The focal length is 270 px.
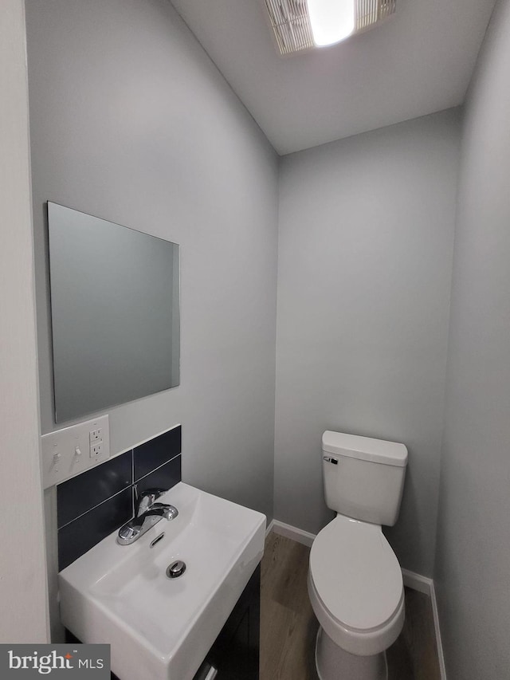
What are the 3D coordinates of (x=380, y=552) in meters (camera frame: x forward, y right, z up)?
(1.27, 0.59, -1.00)

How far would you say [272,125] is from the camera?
1.55m

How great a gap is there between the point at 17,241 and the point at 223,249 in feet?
3.16

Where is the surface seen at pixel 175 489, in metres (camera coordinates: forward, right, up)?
(1.09, -0.32, -0.61)

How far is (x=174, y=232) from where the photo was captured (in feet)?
3.48

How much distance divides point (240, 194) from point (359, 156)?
2.55 feet

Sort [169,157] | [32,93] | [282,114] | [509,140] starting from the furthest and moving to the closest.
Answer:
[282,114], [169,157], [509,140], [32,93]

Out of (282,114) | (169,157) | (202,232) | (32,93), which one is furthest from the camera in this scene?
(282,114)

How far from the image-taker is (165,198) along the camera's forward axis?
3.31 ft

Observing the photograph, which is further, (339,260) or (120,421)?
(339,260)

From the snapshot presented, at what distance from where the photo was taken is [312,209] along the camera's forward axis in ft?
5.71

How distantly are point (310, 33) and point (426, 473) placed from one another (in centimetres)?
213

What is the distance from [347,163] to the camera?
1.62 metres

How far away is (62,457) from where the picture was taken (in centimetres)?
74

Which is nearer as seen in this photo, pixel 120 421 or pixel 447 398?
pixel 120 421

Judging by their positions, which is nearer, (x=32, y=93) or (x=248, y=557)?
(x=32, y=93)

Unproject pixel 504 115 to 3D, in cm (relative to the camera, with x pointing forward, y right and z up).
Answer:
(81, 75, 68)

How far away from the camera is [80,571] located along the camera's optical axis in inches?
29.5

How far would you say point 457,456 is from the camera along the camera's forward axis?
115cm

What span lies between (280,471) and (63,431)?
1.58 meters

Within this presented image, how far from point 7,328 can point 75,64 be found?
781 millimetres

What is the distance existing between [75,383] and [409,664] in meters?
1.88

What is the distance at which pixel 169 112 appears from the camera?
1.00 metres
